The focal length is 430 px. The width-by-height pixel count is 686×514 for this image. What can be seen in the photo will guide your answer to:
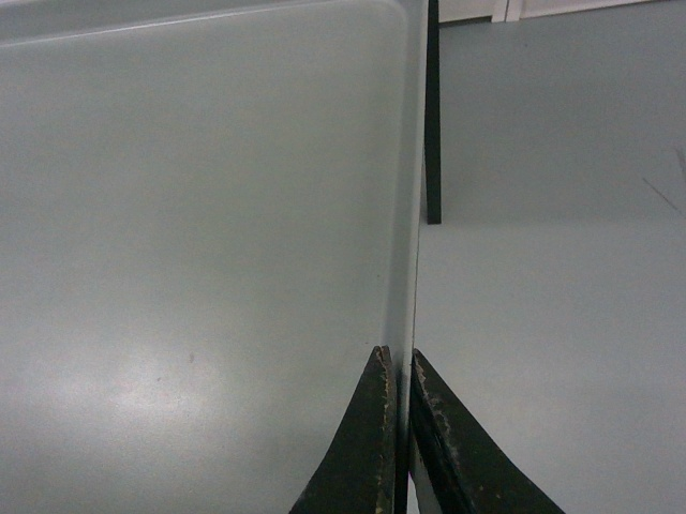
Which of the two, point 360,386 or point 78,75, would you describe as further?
point 78,75

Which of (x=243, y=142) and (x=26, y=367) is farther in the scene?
(x=243, y=142)

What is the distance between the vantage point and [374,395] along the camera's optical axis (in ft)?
0.261

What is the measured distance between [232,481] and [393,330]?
0.053 meters

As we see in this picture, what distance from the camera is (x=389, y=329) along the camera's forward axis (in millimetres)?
104

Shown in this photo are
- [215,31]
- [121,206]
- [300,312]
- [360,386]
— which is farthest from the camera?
[215,31]

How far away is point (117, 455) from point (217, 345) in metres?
0.037

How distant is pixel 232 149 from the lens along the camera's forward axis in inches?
6.08

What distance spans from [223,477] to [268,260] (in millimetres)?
59

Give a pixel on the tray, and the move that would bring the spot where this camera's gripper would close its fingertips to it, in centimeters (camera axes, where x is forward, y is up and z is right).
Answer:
(194, 214), offset (4.1, 3.9, -6.0)

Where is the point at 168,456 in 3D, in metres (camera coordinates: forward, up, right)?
(0.106, -0.049, -0.045)

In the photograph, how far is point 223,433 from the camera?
0.106 m

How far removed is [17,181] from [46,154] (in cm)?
1.5

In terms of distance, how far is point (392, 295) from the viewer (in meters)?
0.111

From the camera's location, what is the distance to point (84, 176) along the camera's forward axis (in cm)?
16.1

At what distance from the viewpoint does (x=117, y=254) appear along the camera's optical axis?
0.456 feet

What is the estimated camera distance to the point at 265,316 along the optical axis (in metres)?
0.120

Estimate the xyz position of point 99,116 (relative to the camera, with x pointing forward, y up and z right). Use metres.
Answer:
(0.176, 0.061, -0.103)
